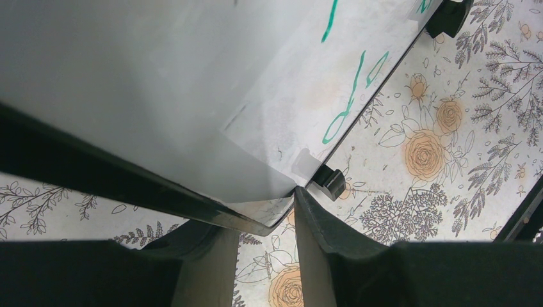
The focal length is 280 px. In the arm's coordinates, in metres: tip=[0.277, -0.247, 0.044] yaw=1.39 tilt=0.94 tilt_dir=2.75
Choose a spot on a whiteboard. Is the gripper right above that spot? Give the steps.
Whiteboard: at (206, 86)
Spot straight below the gripper: (268, 190)
Error right in the picture ≈ -0.038 m
Error up in the picture ≈ 0.026 m
Picture right, in the arm's axes = (cos(yaw), sin(yaw)) = (cos(1.39), sin(1.39)) = (0.180, 0.984)
Picture up, in the arm's axes = (-sin(yaw), cos(yaw)) = (-0.984, 0.180)
Move = error right · picture right + error up · picture up = -0.038 · (0.180, 0.984) + 0.026 · (-0.984, 0.180) = (-0.032, -0.033) m
New position = tip + move = (0.277, -0.247) + (-0.032, -0.033) = (0.245, -0.280) m
Length of the move = √((-0.032)² + (-0.033)²) = 0.046 m
Lined up (within 0.02 m)? 0.046 ≥ 0.02, so no
